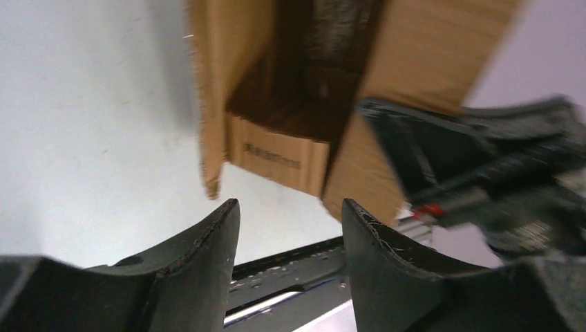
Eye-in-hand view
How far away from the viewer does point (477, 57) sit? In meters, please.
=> From where the picture was taken, point (477, 57) is about 0.170 metres away.
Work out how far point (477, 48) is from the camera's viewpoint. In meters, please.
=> Point (477, 48) lies at roughly 0.168 metres from the camera.
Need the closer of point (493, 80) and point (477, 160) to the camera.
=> Weighing point (493, 80) against point (477, 160) for camera distance, the nearer is point (477, 160).
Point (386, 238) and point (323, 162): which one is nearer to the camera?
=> Measured from the camera, the closer of point (386, 238) and point (323, 162) is point (386, 238).
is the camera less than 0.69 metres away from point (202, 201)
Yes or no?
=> yes
